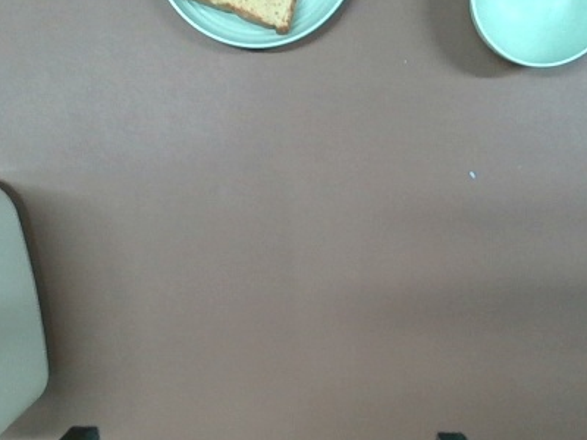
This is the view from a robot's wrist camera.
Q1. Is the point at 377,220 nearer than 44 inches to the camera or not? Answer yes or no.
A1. Yes.

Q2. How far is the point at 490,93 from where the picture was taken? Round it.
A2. Roughly 23 inches.

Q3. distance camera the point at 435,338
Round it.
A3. Roughly 24 inches.

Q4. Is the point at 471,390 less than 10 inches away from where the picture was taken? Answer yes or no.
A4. No.

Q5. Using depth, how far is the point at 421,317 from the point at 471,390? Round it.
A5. Roughly 4 inches.

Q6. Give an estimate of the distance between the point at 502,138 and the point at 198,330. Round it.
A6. Roughly 15 inches.

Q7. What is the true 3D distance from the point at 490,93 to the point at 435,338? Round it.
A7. Roughly 10 inches.

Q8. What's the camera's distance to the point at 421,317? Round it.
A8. Roughly 24 inches.

